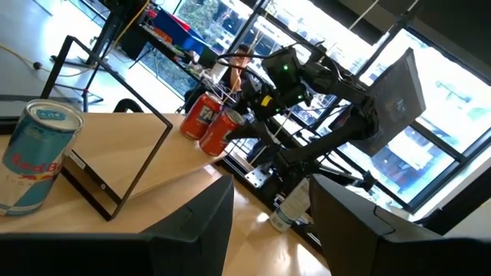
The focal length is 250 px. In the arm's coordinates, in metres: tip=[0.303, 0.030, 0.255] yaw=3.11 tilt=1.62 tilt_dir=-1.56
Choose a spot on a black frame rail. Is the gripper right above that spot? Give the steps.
Black frame rail: at (120, 200)
Where the gripper would land: below the image
Offset right in the image ≈ -0.072 m
Offset up in the image ≈ 0.207 m
Image right, in the arm's axes = (cos(yaw), sin(yaw)) = (cos(3.11), sin(3.11)) = (-1.000, 0.032)
Image up, in the arm's axes = (-sin(yaw), cos(yaw)) = (-0.032, -1.000)
Move = offset right × image right + offset up × image up = -0.072 × (-1.000, 0.032) + 0.207 × (-0.032, -1.000) = (0.065, -0.209) m
Target = tip + move = (0.303, 0.030) + (0.065, -0.209) = (0.368, -0.179) m
Length of the move = √(0.065² + (-0.209)²) = 0.219 m
Lined up (within 0.02 m)? 0.219 ≥ 0.02, so no
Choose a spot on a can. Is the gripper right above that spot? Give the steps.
Can: at (50, 123)
Where the gripper would land: below the image
Offset right in the image ≈ -0.165 m
Offset up in the image ≈ 0.143 m
Image right, in the arm's axes = (cos(yaw), sin(yaw)) = (cos(3.11), sin(3.11)) = (-1.000, 0.032)
Image up, in the arm's axes = (-sin(yaw), cos(yaw)) = (-0.032, -1.000)
Move = offset right × image right + offset up × image up = -0.165 × (-1.000, 0.032) + 0.143 × (-0.032, -1.000) = (0.160, -0.148) m
Target = tip + move = (0.303, 0.030) + (0.160, -0.148) = (0.463, -0.118) m
Length of the move = √(0.160² + (-0.148)²) = 0.218 m
Lined up (within 0.02 m)? 0.218 ≥ 0.02, so no
